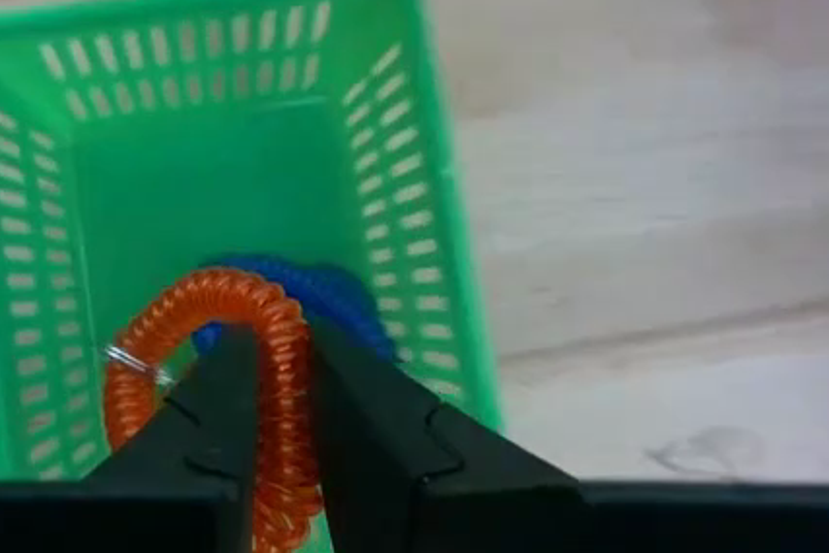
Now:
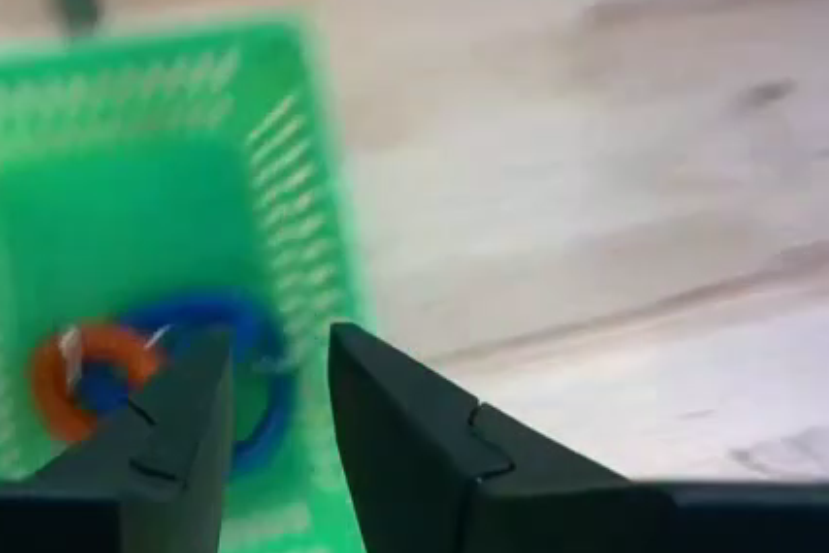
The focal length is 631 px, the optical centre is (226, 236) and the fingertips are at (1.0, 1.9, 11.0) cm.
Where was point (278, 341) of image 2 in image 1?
[370, 323]
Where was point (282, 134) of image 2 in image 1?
[383, 92]
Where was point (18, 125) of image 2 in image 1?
[97, 80]
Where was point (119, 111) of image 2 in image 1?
[205, 66]
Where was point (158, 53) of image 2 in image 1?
out of view
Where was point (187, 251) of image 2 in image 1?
[275, 220]
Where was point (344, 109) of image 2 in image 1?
[450, 71]
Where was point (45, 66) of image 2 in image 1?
[125, 13]
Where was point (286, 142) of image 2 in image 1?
[387, 100]
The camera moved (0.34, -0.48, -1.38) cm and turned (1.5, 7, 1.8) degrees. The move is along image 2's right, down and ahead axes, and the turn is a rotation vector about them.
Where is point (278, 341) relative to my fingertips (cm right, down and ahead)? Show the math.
In image 1: (370, 323)
Lens distortion: small, but the point shifts too little to triangulate reliably
Depth by eye ≈ 20.2 cm
Right of the camera = (x − centre x) × depth ÷ focal length = (278 − 226) × 20.2 ÷ 631 = 1.7 cm
Down from the camera = (y − centre y) × depth ÷ focal length = (341 − 236) × 20.2 ÷ 631 = 3.4 cm
From the fingertips = (right, down, depth) − fingertips = (1.7, 3.4, 20.2) − (1.0, 1.9, 11.0) = (0.7, 1.5, 9.2) cm
If I closed now, would that point be between the fingertips? no
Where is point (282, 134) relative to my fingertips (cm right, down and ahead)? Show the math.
In image 1: (383, 92)
Lens distortion: small
Without the rotation = (383, 92) rotated by (-1.5, -7, -1.8) degrees = (298, 109)
Parallax in y = 109 − 134 = -25 px
Pixels from centre = 109 − 236 = -127 px
Depth = (focal length × move down − pixels from centre × move ahead) ÷ parallax = (631 × (-0.48) − (-127) × (-1.38)) ÷ (-25) = (-302.88 − 175.26) ÷ (-25) = -478.14 ÷ (-25) = 19.1 cm
Right of the camera = (x − centre x) × depth ÷ focal length = (282 − 226) × 19.1 ÷ 631 = 1.7 cm
Down from the camera = (y − centre y) × depth ÷ focal length = (134 − 236) × 19.1 ÷ 631 = -3.1 cm
From the fingertips = (right, down, depth) − fingertips = (1.7, -3.1, 19.1) − (1.0, 1.9, 11.0) = (0.7, -5.0, 8.1) cm
If I closed now, would that point be between the fingertips? no
